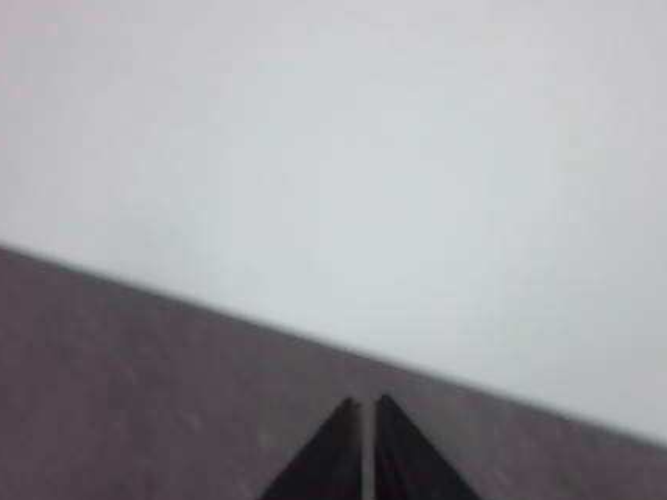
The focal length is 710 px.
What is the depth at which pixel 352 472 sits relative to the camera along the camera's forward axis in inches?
4.42

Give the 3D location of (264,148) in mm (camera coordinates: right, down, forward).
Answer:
(-70, -103, 723)

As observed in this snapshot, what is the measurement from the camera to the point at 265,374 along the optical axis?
0.739m

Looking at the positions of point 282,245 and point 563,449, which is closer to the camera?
point 282,245

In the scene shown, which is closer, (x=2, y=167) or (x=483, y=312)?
(x=2, y=167)

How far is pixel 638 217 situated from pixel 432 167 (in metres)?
0.263

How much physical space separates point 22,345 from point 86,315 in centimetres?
8.0

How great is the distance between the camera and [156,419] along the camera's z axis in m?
0.617

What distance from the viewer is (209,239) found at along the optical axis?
0.760m

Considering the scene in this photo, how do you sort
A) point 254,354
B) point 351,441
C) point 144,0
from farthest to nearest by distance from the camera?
point 254,354, point 144,0, point 351,441

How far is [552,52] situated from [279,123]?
0.292 m

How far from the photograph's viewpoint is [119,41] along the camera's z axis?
2.186ft

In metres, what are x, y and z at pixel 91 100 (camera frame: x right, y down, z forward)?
(-0.229, -0.142, 0.686)

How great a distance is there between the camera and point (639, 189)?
802mm

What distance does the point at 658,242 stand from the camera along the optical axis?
0.835 meters

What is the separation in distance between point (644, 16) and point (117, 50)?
1.734ft

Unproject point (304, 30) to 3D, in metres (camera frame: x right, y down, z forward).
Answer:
(-0.028, -0.212, 0.685)

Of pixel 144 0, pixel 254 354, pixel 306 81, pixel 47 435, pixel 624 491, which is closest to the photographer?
pixel 47 435

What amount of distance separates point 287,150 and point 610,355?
500 mm

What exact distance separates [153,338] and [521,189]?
425mm

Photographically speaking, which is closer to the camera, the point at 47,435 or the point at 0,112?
the point at 47,435

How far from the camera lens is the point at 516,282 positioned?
0.830m

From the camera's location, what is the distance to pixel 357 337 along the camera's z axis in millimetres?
840
